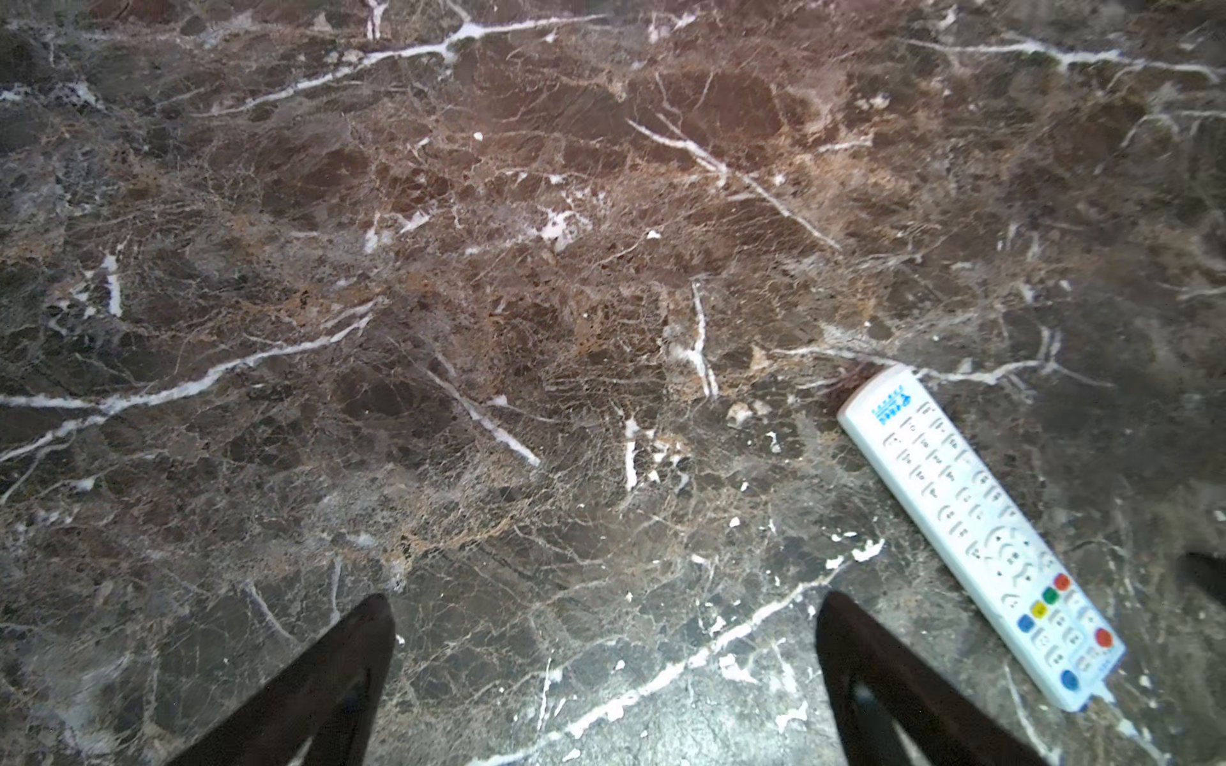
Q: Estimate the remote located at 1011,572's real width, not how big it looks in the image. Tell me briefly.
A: 2.0 in or so.
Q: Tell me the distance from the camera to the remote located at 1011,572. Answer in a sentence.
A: I'd estimate 9.2 in.
